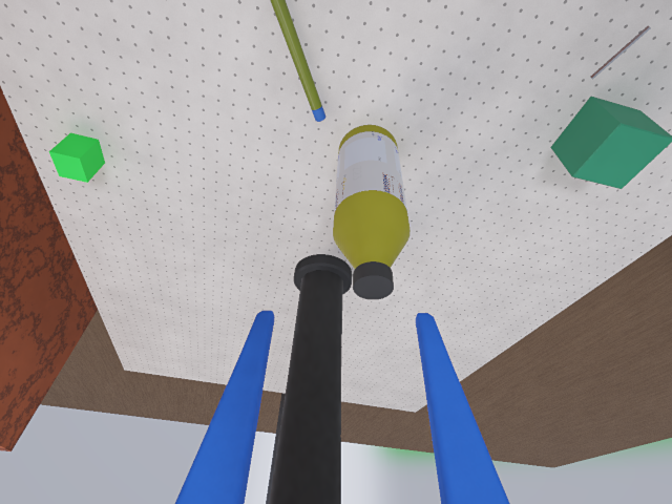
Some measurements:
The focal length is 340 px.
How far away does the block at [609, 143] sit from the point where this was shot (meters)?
Its depth is about 0.296 m.
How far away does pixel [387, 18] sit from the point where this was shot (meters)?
Its depth is about 0.282 m.
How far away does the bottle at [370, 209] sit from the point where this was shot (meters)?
Its depth is about 0.263 m.
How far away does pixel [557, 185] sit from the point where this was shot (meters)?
Its depth is about 0.395 m.
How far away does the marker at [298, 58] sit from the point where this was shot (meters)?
Its depth is about 0.297 m.
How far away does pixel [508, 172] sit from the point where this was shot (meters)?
Its depth is about 0.386 m.
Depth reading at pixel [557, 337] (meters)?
It's roughly 2.248 m from the lens.
